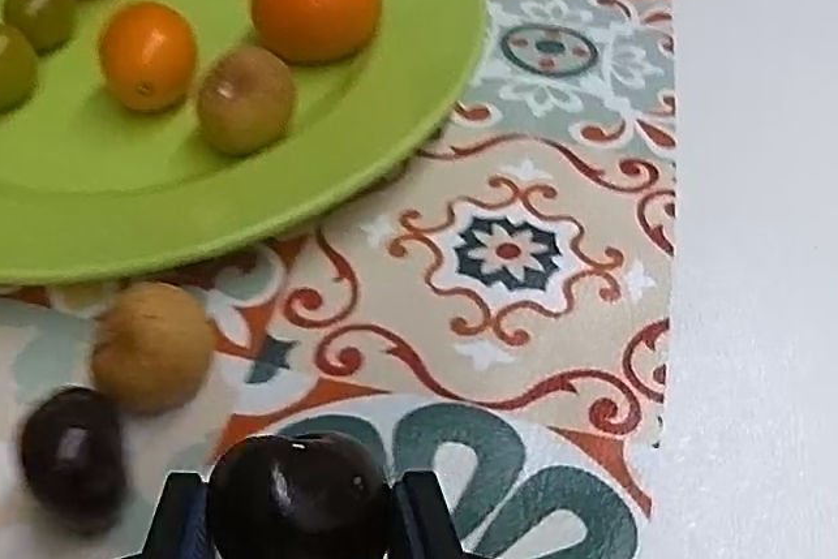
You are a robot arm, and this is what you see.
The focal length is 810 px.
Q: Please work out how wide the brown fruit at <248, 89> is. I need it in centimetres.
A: 2.8 centimetres
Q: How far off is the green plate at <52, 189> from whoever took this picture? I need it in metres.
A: 0.219 metres
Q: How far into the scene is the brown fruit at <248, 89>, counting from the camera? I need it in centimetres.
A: 20.2 centimetres
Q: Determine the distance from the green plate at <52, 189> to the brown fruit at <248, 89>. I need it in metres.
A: 0.063 metres
